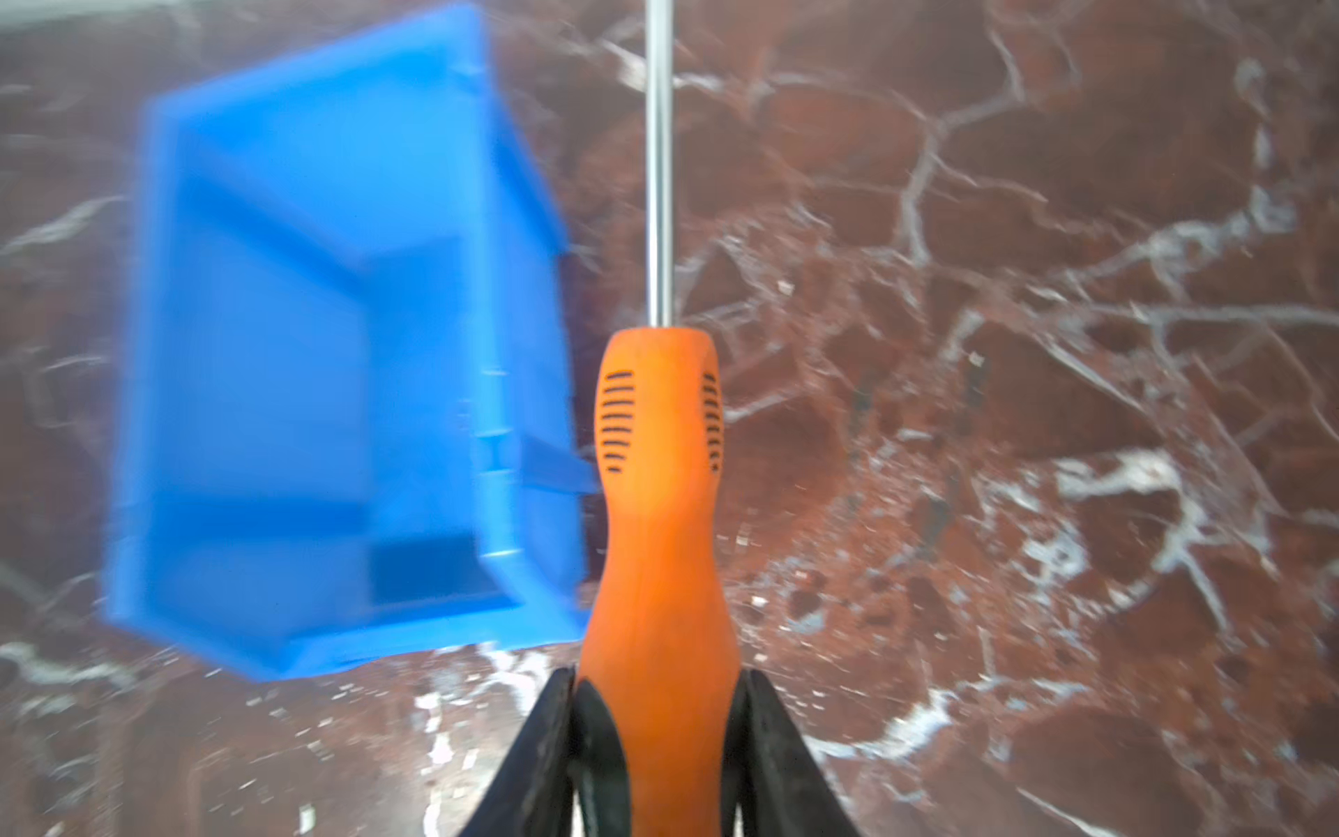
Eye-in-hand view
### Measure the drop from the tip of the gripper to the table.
The tips are 153 mm up.

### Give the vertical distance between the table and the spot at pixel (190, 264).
It's 97 mm up.

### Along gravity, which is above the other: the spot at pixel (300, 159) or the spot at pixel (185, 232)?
The spot at pixel (185, 232) is higher.

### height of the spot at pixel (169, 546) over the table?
Its height is 98 mm.

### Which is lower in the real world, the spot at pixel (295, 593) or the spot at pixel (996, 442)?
It's the spot at pixel (996, 442).

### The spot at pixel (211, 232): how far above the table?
Its height is 91 mm.

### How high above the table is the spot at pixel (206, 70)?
It's 0 mm up.

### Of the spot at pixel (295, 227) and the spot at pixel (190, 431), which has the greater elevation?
It's the spot at pixel (190, 431).

